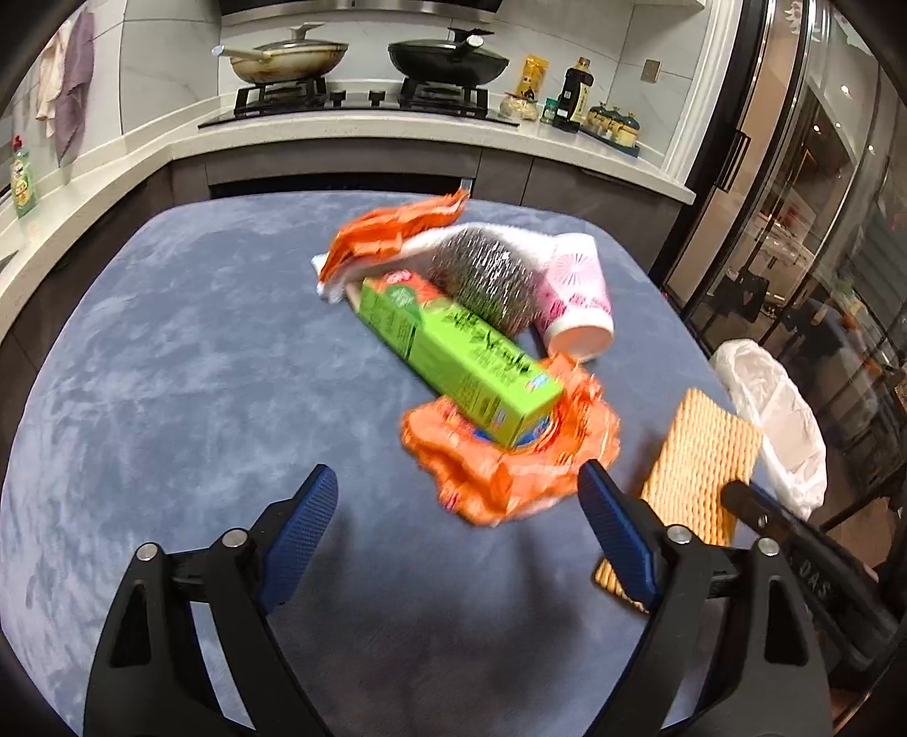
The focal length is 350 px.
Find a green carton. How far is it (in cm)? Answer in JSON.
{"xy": [496, 385], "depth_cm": 17.6}
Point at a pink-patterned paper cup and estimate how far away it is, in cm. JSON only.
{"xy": [574, 323], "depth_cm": 22.2}
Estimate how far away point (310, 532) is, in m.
0.094
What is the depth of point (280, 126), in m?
0.486
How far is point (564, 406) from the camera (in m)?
0.198
